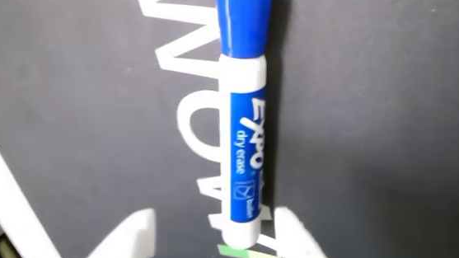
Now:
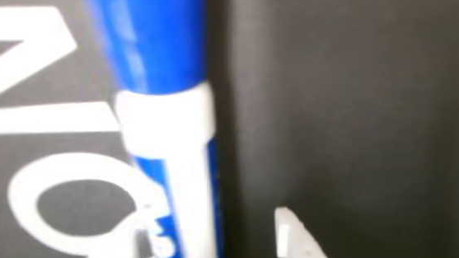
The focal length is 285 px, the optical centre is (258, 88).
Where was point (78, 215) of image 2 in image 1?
[207, 130]
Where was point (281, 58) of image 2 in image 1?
[340, 55]
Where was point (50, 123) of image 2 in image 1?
[206, 72]
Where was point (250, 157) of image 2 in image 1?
[312, 119]
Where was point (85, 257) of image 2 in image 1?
[205, 159]
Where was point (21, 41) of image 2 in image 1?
[203, 26]
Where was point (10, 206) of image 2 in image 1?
[175, 115]
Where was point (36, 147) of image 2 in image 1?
[196, 84]
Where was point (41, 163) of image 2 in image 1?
[197, 94]
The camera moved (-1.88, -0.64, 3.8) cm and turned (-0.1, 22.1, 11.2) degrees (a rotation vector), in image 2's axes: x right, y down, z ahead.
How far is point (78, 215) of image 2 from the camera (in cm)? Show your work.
Match in image 1: (207, 130)
Lens distortion: small
Corrected for the turn = (207, 130) rotated by (0.1, -22.1, -11.2) degrees = (91, 158)
Disparity in y = 158 - 215 = -57 px
Pixels from centre = 158 - 88 = 70 px
Depth = (focal length · move down - pixels from centre · move ahead) / disparity = (285 · (-0.64) - 70 · 3.8) / (-57) = (-182.4 - 266) / (-57) = -448.4 / (-57) = 7.9 cm
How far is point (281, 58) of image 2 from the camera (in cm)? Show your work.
Match in image 1: (340, 55)
Lens distortion: small
Corrected for the turn = (340, 55) rotated by (0.1, -22.1, -11.2) degrees = (221, 51)
Disparity in x = 221 - 281 = -60 px
Pixels from centre = 221 - 258 = -37 px
Depth = (focal length · move right - pixels from centre · move ahead) / disparity = (285 · (-1.88) - (-37) · 3.8) / (-60) = (-535.8 - (-140.6)) / (-60) = -395.2 / (-60) = 6.6 cm
